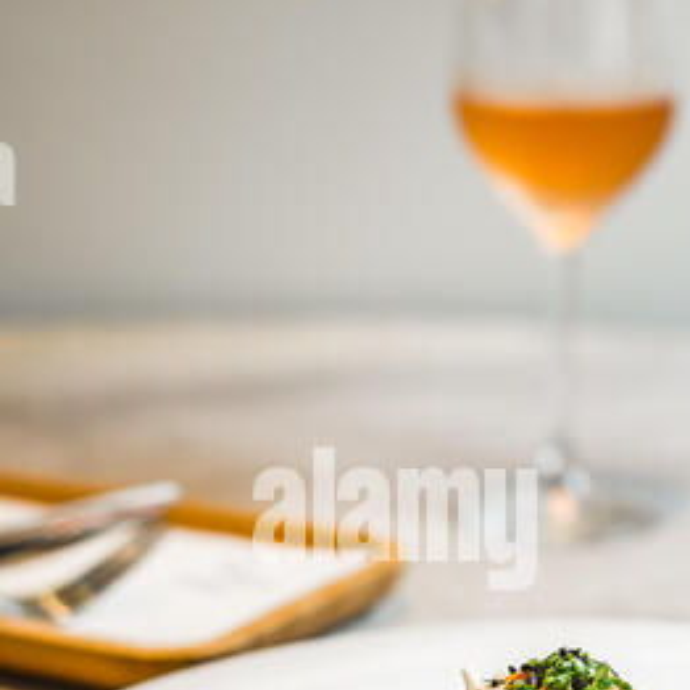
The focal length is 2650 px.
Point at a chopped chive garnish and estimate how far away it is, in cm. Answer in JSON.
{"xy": [564, 683], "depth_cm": 66.9}
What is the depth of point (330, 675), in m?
0.746
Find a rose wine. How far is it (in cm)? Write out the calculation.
Pixel: (564, 154)
Edges: (477, 154), (659, 146)
Span in the image = sqrt((659 - 477)^2 + (154 - 146)^2) = 182 px
Physical span ≈ 6.7 cm
Depth = focal length * physical span / span in the image = 2650 * 6.7 / 182 = 97.6 cm
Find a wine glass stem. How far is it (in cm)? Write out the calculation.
Pixel: (562, 372)
Edges: (557, 483), (567, 251)
Span in the image = sqrt((567 - 557)^2 + (483 - 251)^2) = 232 px
Physical span ≈ 9.1 cm
Depth = focal length * physical span / span in the image = 2650 * 9.1 / 232 = 103.9 cm
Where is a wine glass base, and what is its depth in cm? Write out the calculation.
Pixel: (601, 506)
Edges: (541, 512), (683, 499)
Span in the image = sqrt((683 - 541)^2 + (512 - 499)^2) = 143 px
Physical span ≈ 5.5 cm
Depth = focal length * physical span / span in the image = 2650 * 5.5 / 143 = 101.9 cm
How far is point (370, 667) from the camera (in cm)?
75.4
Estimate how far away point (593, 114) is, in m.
0.971
